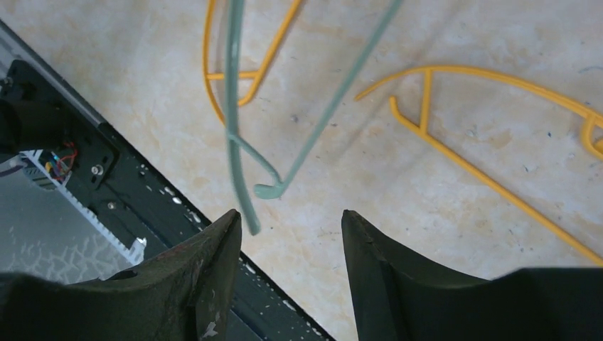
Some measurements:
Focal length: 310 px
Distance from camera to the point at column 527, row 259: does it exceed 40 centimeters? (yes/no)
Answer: No.
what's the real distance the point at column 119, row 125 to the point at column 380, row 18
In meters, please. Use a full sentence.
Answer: The 3D distance between the point at column 119, row 125 and the point at column 380, row 18 comes to 0.336 meters.
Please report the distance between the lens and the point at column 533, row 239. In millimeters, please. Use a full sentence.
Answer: The z-distance from the camera to the point at column 533, row 239 is 285 millimeters.
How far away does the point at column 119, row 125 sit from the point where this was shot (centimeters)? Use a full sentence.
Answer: From where the picture was taken, the point at column 119, row 125 is about 39.2 centimeters away.
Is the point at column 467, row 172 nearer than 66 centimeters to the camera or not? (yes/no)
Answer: Yes.
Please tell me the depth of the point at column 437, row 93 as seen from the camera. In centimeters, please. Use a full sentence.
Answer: The range from the camera to the point at column 437, row 93 is 28.5 centimeters.
